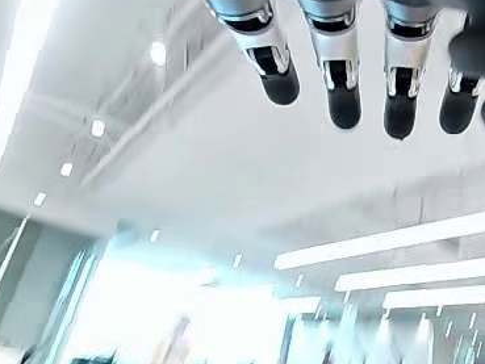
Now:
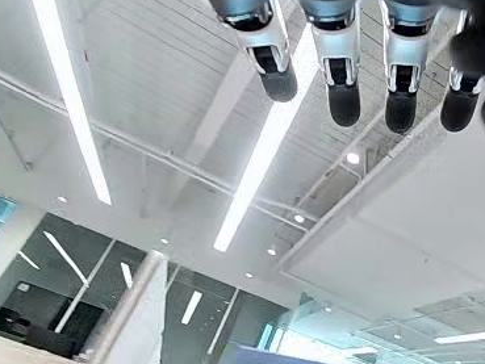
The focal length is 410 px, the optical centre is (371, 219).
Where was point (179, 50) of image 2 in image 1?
out of view
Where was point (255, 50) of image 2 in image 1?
on the gripper
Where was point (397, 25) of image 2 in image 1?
on the gripper
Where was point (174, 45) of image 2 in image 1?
out of view
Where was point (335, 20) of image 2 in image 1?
on the gripper
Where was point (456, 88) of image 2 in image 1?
on the gripper
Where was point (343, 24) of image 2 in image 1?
on the gripper
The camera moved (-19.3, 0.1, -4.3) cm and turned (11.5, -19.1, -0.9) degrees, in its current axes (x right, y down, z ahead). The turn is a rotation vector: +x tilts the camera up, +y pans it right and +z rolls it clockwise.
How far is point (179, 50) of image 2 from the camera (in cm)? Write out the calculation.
In image 1: out of view, so can't triangulate
Depth ~ 219.4 cm
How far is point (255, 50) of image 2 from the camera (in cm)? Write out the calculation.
In image 1: it moves with the camera, so can't triangulate
Depth ~ 14.1 cm
